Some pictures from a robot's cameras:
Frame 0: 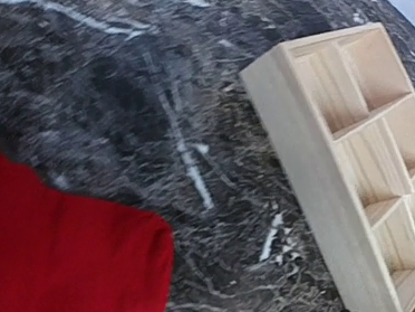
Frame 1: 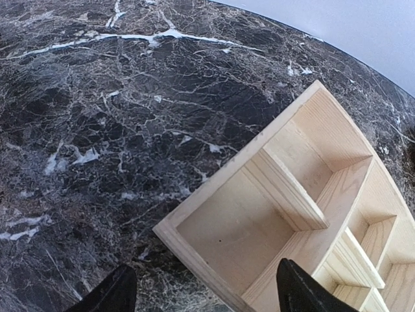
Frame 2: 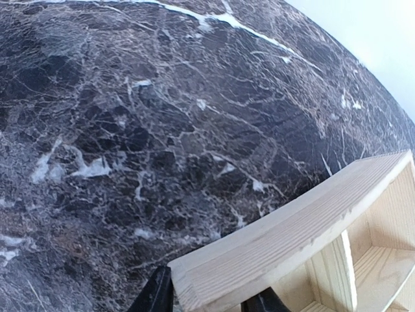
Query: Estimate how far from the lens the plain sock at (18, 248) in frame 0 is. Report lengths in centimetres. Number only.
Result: 18.5
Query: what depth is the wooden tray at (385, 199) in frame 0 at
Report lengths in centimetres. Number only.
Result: 31.7
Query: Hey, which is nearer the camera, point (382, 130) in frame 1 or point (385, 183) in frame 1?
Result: point (385, 183) in frame 1
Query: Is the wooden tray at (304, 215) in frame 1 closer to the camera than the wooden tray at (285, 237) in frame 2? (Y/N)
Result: N
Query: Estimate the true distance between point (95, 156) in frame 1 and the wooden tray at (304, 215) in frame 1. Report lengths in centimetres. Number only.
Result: 15.2
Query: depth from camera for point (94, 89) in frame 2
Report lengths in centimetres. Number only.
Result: 11.1
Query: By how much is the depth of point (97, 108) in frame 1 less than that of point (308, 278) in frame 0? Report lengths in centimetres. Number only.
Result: 12.4
